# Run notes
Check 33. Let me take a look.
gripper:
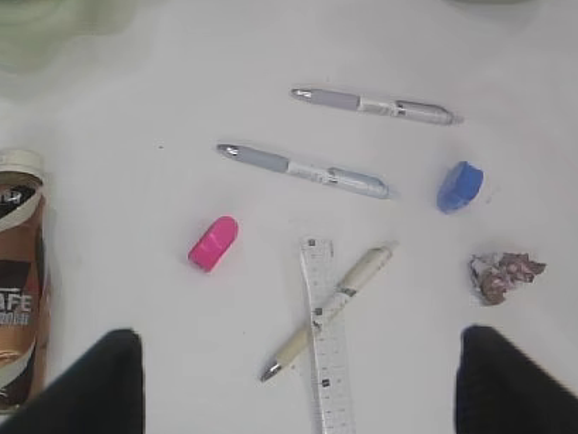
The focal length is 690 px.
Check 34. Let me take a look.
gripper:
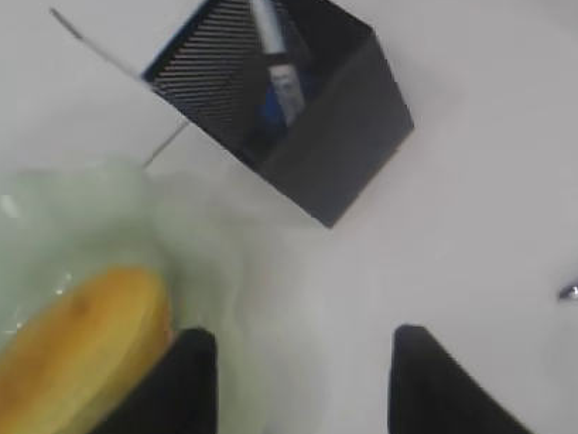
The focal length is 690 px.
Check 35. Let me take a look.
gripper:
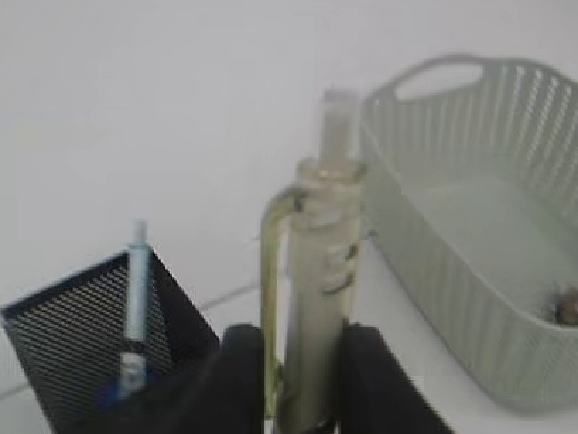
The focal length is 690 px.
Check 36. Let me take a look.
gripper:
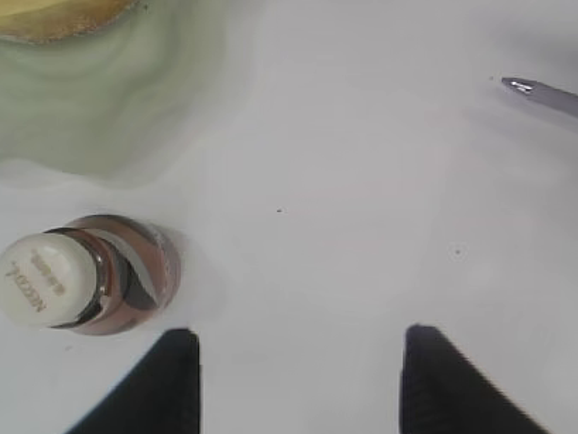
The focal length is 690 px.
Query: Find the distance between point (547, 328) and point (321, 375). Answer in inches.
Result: 5.2
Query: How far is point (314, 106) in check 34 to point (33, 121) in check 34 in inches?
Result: 9.4
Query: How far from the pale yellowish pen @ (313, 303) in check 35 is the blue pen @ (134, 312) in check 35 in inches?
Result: 8.7
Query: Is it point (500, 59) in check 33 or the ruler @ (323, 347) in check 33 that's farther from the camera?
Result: point (500, 59) in check 33
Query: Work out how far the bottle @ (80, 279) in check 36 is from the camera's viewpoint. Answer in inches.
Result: 9.6
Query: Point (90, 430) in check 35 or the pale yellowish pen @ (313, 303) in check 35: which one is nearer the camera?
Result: pale yellowish pen @ (313, 303) in check 35
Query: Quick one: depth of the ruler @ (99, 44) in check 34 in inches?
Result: 17.0
